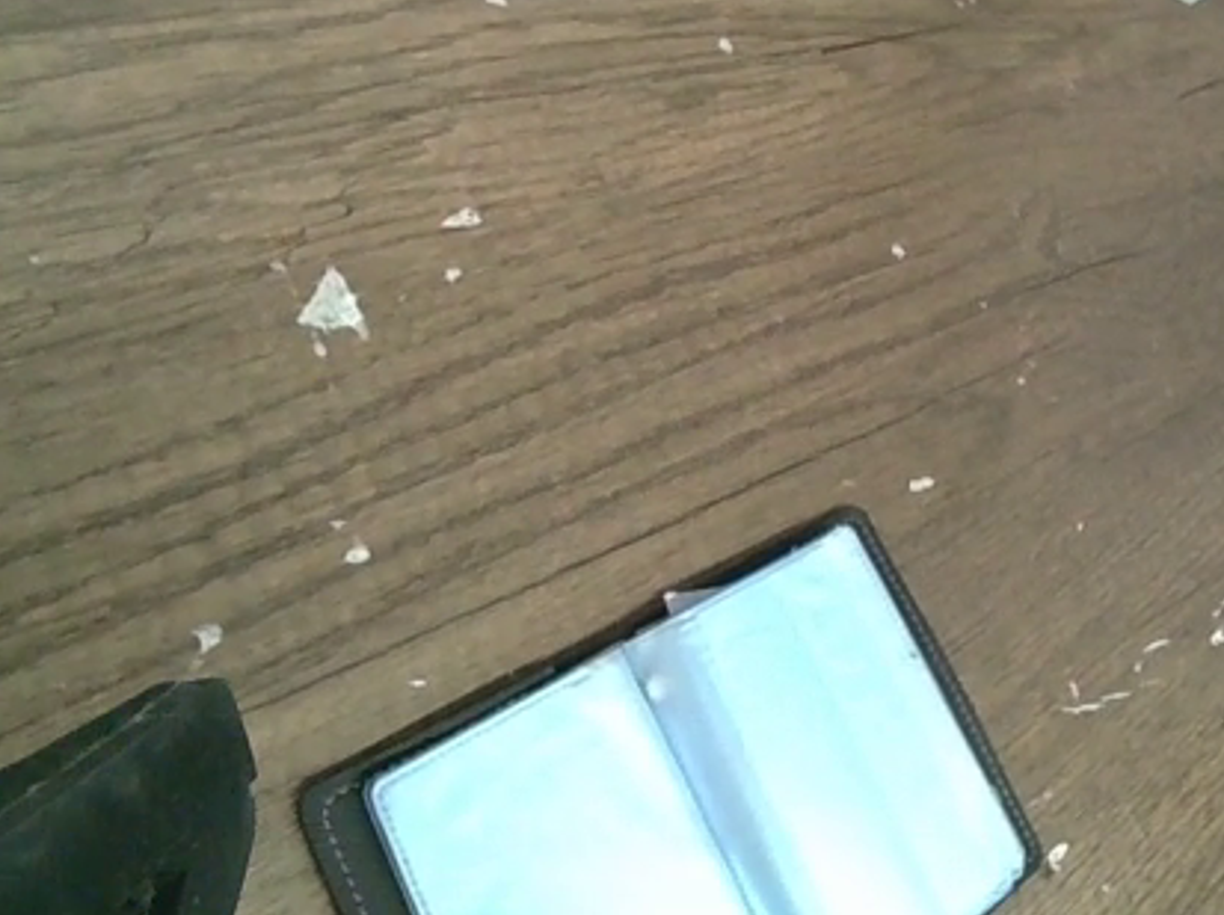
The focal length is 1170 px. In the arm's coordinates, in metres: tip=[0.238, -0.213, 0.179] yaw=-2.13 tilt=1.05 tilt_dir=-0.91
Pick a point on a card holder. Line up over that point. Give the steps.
Card holder: at (739, 812)
Where the gripper would land: (351, 878)
Offset right in the image ~ 0.082 m
Offset up in the image ~ 0.016 m
Image right, in the arm's axes = (cos(yaw), sin(yaw)) = (cos(-2.13), sin(-2.13)) = (-0.531, -0.848)
Image up, in the arm's axes = (-sin(yaw), cos(yaw)) = (0.848, -0.531)
Move = offset right * image right + offset up * image up = 0.082 * (-0.531, -0.848) + 0.016 * (0.848, -0.531) = (-0.030, -0.078) m
New position = tip + move = (0.238, -0.213) + (-0.030, -0.078) = (0.208, -0.291) m
Length of the move = sqrt((-0.030)**2 + (-0.078)**2) = 0.084 m
Lined up before moving (within 0.02 m)? 0.084 >= 0.02, so no
